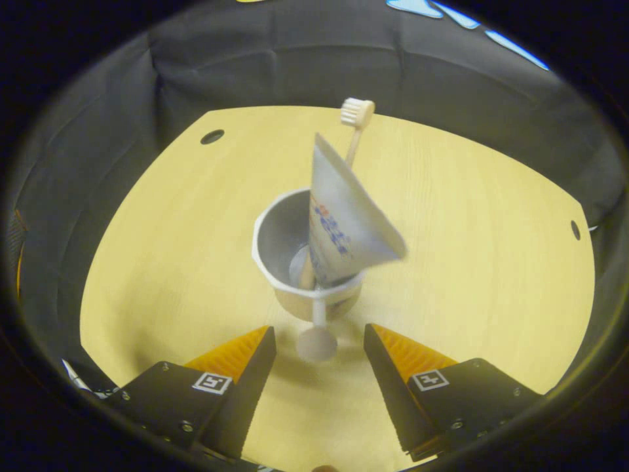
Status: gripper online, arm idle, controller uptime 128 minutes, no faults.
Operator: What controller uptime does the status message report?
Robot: The controller uptime is 128 minutes.
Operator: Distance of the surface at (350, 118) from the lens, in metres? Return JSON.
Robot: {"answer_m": 0.108}
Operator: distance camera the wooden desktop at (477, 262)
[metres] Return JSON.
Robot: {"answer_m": 0.208}
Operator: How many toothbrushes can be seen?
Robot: There is one toothbrush.
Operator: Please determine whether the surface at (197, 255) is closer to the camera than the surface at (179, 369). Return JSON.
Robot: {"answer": false}
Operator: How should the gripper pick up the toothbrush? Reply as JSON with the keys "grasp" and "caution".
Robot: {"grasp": "Close the jaws gently on the handle just below the head, then lift straight up.", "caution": "Avoid touching the bristles or tipping the cup."}
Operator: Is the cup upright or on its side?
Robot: Upright
